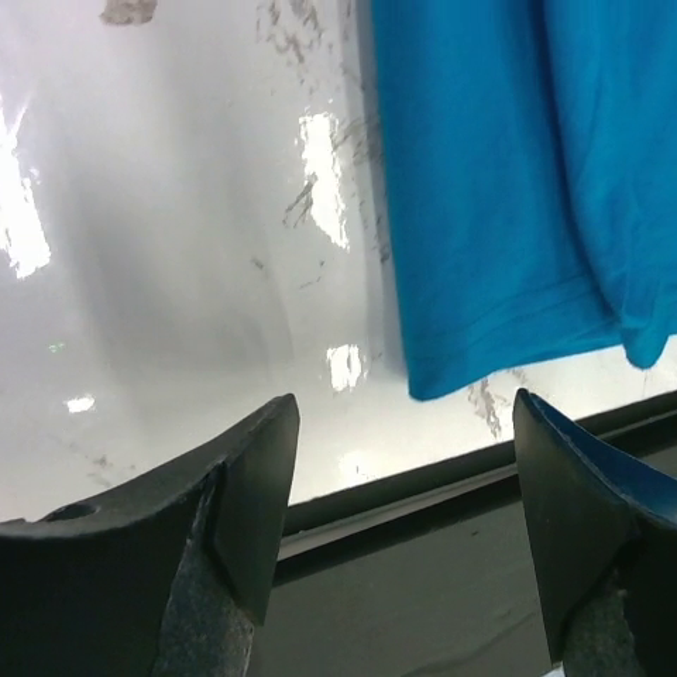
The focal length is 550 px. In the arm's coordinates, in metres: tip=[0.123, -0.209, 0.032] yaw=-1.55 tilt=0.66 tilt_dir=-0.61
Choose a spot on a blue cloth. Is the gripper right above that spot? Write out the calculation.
Blue cloth: at (600, 161)
Spot straight below the gripper: (367, 373)
Error right in the picture ≈ 0.063 m
Error up in the picture ≈ 0.063 m
Picture right, in the arm's axes = (cos(yaw), sin(yaw)) = (cos(-1.55), sin(-1.55)) = (0.021, -1.000)
Picture up, in the arm's axes = (-sin(yaw), cos(yaw)) = (1.000, 0.021)
Move = error right × picture right + error up × picture up = 0.063 × (0.021, -1.000) + 0.063 × (1.000, 0.021) = (0.064, -0.062) m
New position = tip + move = (0.123, -0.209) + (0.064, -0.062) = (0.187, -0.271) m
Distance to move = √(0.064² + (-0.062)²) = 0.089 m
Lined up (within 0.02 m)? 0.089 ≥ 0.02, so no
